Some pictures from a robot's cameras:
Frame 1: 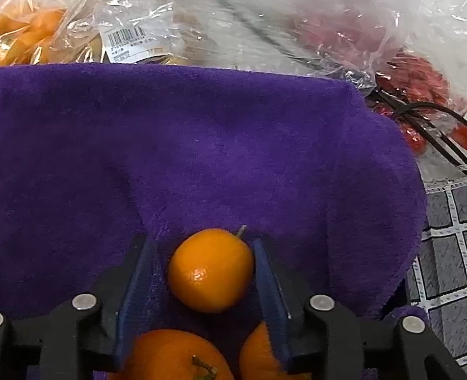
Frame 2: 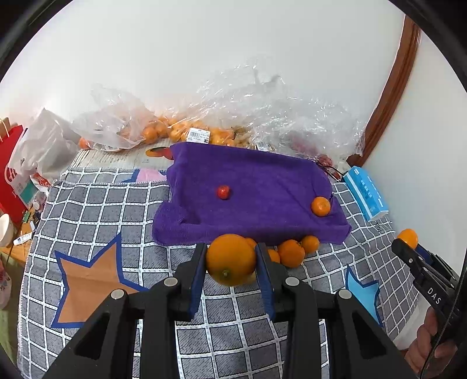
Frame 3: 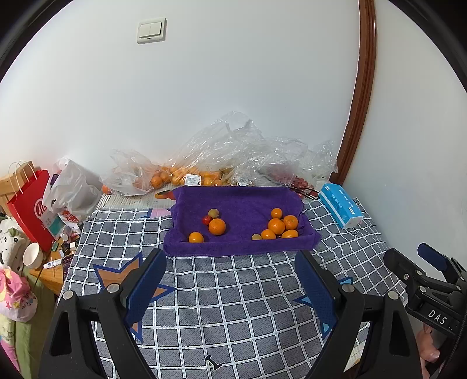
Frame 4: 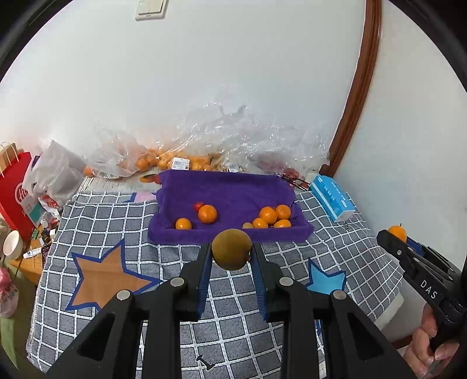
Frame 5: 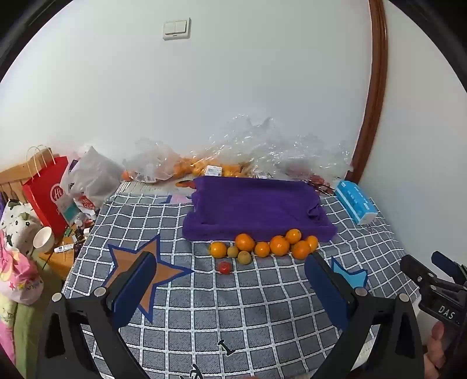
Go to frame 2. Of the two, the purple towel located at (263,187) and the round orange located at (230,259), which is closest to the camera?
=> the round orange
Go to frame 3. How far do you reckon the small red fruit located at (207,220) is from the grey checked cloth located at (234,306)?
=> roughly 8.5 inches
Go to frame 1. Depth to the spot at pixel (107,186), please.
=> roughly 6.0 inches
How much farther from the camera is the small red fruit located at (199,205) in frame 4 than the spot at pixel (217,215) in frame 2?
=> 4.3 inches
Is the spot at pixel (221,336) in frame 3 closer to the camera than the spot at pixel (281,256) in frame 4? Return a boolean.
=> true
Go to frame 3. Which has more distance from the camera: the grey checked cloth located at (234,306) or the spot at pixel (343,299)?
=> the grey checked cloth located at (234,306)
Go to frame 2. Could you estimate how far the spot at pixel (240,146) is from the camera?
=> roughly 16.3 inches
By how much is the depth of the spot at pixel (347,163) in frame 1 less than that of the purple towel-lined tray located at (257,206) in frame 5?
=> 13.3 inches
